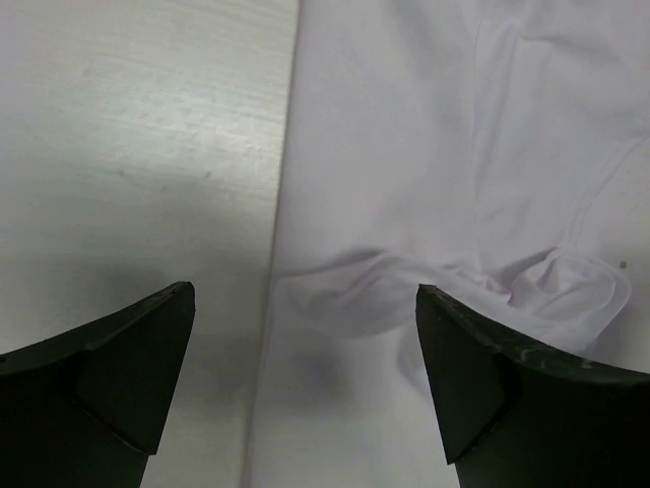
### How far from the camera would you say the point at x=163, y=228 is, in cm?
It's 18.4 centimeters away.

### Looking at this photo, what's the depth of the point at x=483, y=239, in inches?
I'd say 9.3 inches.

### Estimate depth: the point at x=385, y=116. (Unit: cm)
I'd say 20.6 centimeters.

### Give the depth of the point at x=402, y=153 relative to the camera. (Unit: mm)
It's about 212 millimeters away.

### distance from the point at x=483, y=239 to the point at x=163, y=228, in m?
Just about 0.179 meters.

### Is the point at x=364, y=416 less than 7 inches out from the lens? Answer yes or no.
No

